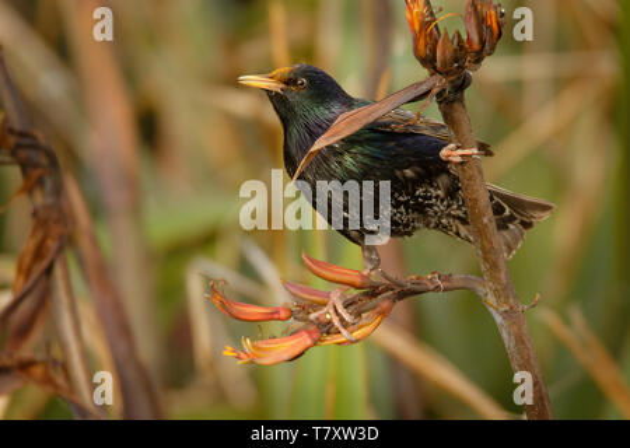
### Farther one, the orange flower bud at column 275, row 347 or the spot at column 312, row 360?
the spot at column 312, row 360

### What's the range from the camera to the starling?
75.1 cm

### Let me know the depth of the spot at column 326, row 375.
100.1 cm

### What's the distance to the spot at column 98, row 269 from the camera position?
96.2 cm

### Estimate the distance from the camera to the spot at column 10, row 101.
87.0 cm

